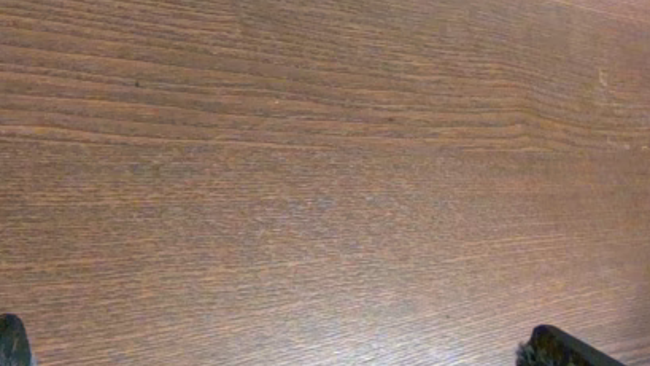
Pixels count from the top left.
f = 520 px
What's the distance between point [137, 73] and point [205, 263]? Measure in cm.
8.3 cm
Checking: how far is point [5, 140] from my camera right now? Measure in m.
0.177 m
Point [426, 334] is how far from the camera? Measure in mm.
272 mm
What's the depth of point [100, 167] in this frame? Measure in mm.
194 mm
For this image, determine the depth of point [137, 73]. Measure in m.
0.206 m
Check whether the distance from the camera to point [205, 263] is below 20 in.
yes
